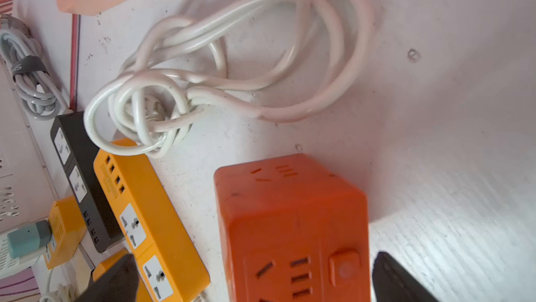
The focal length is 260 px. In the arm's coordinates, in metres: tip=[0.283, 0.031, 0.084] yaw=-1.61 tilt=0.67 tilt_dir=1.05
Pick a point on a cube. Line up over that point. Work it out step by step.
Cube: pixel (295, 249)
Where the gripper would land: (265, 261)
Offset right in the image ≈ 0.007 m
Offset up in the image ≈ 0.001 m
Image right, in the arm's axes = (cos(yaw), sin(yaw)) = (cos(-1.61), sin(-1.61)) = (-0.039, -0.999)
Image up, in the arm's axes = (-sin(yaw), cos(yaw)) = (0.999, -0.039)
Move = offset right × image right + offset up × image up = 0.007 × (-0.039, -0.999) + 0.001 × (0.999, -0.039) = (0.001, -0.007) m
Target = tip + move = (0.283, 0.031) + (0.001, -0.007) = (0.284, 0.024) m
Length of the move = √(0.001² + (-0.007)²) = 0.007 m
Lined up before moving (within 0.02 m)? 0.007 < 0.02, so yes
